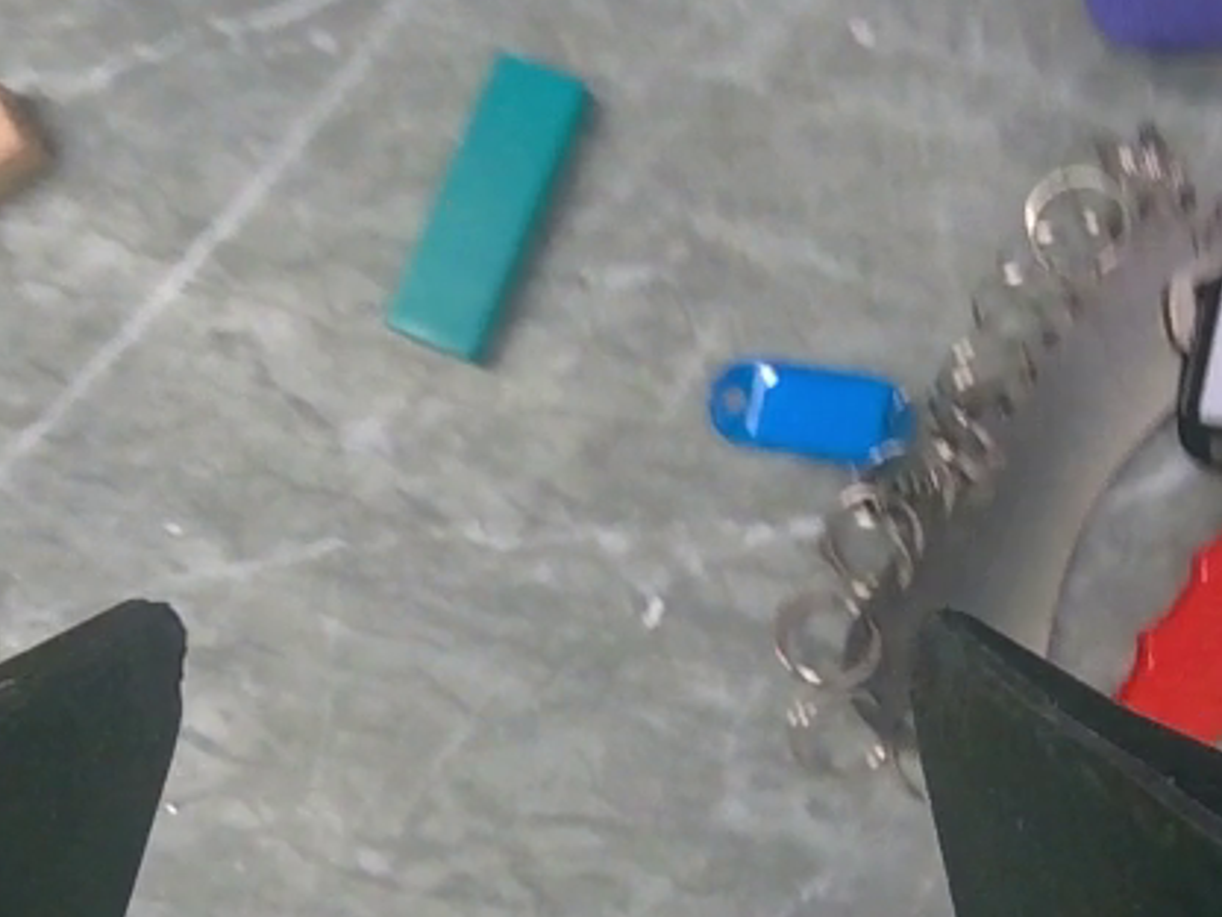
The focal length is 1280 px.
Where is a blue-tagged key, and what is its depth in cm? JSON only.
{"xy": [800, 410], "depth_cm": 30.9}
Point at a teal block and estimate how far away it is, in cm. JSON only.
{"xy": [533, 101], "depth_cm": 31.9}
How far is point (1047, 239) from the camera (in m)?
0.31
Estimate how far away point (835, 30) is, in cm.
32.0
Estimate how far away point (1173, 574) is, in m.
0.30
